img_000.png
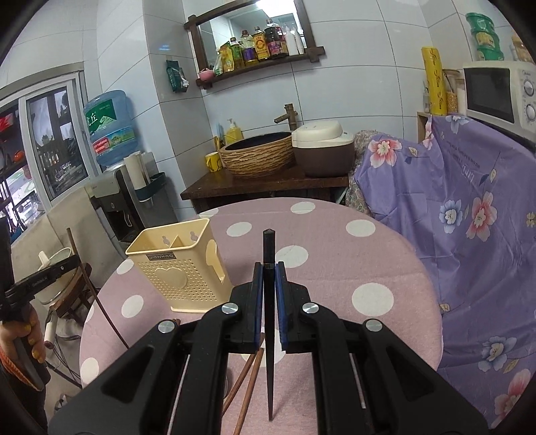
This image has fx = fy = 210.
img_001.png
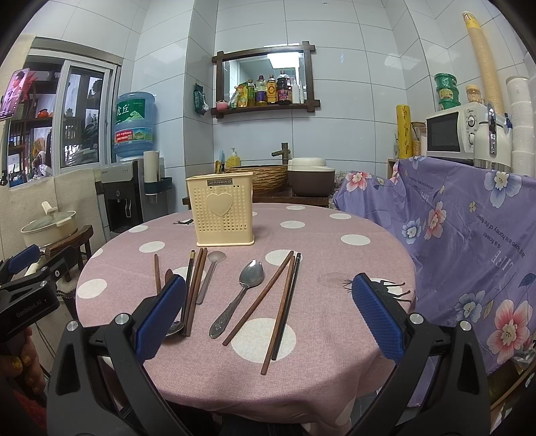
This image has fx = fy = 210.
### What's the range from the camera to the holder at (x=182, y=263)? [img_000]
Roughly 10.5 inches

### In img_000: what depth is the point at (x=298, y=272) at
Roughly 14.9 inches

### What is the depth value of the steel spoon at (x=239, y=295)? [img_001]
Roughly 10.9 inches

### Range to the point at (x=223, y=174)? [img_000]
Roughly 42.5 inches

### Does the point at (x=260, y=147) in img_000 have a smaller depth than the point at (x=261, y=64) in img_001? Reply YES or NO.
YES

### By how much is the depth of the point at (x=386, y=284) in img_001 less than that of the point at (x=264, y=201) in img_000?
15.7 inches

